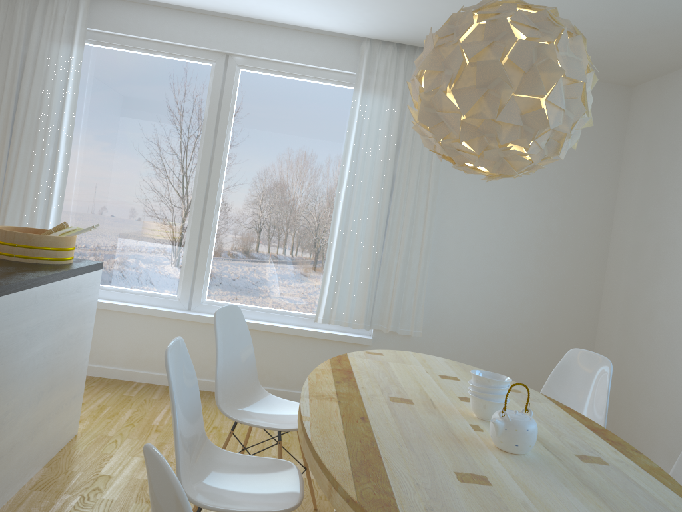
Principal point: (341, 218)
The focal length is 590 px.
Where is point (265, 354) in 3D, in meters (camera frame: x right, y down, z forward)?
(-0.55, 0.99, 4.32)

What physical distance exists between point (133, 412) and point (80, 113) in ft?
7.10

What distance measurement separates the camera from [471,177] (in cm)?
442

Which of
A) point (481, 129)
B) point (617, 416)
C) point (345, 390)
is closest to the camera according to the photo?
point (481, 129)

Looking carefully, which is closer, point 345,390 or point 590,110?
point 590,110

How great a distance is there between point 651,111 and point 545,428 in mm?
2948

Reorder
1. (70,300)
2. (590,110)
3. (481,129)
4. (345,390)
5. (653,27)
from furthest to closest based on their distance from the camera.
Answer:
1. (653,27)
2. (70,300)
3. (345,390)
4. (590,110)
5. (481,129)

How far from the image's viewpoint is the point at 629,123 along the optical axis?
14.7ft

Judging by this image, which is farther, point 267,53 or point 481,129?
point 267,53

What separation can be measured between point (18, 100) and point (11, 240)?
1.75m

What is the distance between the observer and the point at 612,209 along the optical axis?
14.7 feet

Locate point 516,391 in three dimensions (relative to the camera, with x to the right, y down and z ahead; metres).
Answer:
(0.79, 0.77, 2.65)

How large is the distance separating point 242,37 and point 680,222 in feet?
10.5

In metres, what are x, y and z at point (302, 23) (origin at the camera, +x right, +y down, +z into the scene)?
(-0.27, -1.38, 4.15)

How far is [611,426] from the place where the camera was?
4.11 meters

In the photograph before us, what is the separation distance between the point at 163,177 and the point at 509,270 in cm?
268

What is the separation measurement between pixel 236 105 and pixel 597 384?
3.02 m

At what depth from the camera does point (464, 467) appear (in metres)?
1.67

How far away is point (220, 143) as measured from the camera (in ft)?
14.3

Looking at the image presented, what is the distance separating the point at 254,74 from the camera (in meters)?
4.40

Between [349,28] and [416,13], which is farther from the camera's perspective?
[349,28]

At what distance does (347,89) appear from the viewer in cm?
445

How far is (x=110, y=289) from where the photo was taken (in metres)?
4.32
